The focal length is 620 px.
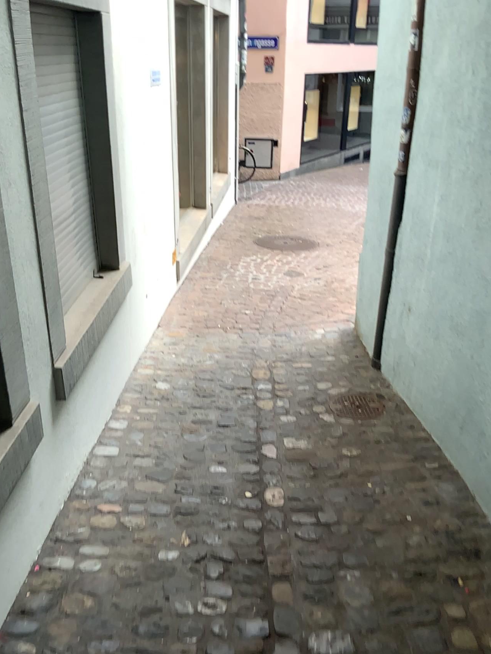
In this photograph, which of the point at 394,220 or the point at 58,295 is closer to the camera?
the point at 58,295

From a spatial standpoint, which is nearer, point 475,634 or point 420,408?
point 475,634

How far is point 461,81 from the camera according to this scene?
243 centimetres

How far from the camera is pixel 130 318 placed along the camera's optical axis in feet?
10.9

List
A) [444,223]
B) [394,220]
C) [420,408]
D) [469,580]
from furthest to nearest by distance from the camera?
[394,220], [420,408], [444,223], [469,580]

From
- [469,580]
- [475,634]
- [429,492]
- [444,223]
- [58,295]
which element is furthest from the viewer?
[444,223]

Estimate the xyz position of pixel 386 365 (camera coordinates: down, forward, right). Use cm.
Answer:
(22, 351, 80)

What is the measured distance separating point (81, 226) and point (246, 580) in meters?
1.68

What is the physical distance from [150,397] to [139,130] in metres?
1.39

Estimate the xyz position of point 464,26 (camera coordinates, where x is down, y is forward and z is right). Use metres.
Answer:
(-1.15, 2.36, 0.84)

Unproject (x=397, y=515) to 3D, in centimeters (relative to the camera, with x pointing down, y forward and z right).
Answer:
(71, 233, 57)

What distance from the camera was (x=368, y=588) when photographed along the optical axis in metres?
2.00

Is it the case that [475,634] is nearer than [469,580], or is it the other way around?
[475,634]

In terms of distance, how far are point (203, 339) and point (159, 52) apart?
1.76 m

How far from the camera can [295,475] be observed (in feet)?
8.56

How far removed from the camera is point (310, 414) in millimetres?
3142

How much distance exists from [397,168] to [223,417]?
5.23ft

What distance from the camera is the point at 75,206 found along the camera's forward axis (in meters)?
2.70

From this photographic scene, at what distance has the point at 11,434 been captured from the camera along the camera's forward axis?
1.78m

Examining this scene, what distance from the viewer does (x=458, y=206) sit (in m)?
2.51

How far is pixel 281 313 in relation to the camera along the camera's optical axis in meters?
4.57

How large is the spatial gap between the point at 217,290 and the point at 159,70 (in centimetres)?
203

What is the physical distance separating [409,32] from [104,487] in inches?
99.0
